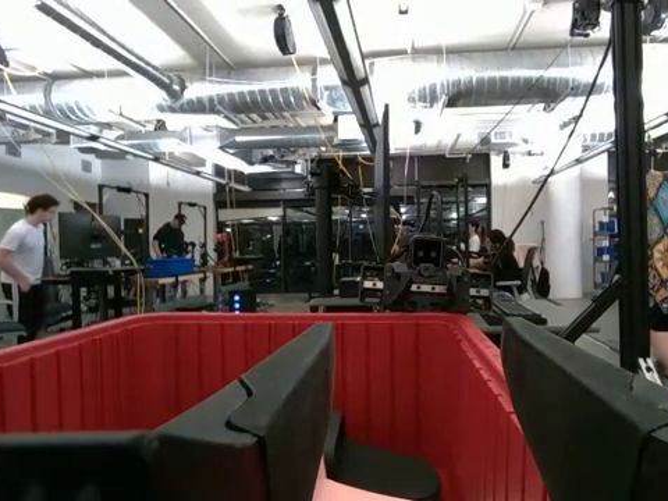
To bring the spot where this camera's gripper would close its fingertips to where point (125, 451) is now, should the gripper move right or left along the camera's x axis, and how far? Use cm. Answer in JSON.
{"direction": "left", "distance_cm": 3.6}

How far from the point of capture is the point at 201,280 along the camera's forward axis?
5.872 meters

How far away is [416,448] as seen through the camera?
555mm

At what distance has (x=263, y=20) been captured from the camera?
3.863 m

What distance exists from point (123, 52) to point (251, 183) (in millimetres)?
2575

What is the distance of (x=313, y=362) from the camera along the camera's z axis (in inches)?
3.27

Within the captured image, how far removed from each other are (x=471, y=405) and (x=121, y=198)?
580.3cm

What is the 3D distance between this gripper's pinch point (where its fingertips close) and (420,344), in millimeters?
470

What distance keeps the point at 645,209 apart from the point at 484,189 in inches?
208.73

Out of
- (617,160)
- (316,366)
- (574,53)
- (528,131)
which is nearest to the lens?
(316,366)

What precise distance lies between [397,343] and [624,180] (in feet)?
1.547

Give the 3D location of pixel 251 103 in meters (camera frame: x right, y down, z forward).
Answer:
(-0.866, -1.557, 4.880)

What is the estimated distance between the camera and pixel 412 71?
4.197 metres

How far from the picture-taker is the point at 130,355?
1.909 ft

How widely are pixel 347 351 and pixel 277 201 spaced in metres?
5.834

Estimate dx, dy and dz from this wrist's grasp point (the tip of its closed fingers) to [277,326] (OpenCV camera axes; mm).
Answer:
(-92, 79, 488)

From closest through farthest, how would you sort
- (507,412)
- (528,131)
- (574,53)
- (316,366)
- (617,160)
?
(316,366) < (507,412) < (617,160) < (574,53) < (528,131)

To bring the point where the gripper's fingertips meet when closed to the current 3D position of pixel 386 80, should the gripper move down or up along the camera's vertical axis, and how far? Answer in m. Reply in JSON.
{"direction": "up", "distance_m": 1.629}

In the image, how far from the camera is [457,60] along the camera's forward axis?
413.3 centimetres

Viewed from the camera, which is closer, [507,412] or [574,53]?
[507,412]

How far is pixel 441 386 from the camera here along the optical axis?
51.5cm

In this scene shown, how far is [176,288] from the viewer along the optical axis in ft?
17.556

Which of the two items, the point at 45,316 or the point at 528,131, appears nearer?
the point at 45,316

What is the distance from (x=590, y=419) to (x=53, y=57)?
5357 mm

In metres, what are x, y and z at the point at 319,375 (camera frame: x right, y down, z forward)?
(-0.003, 0.024, 0.088)

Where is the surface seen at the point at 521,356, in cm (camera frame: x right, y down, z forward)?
(3.9, 2.2, 8.9)

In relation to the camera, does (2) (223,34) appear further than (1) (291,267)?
No
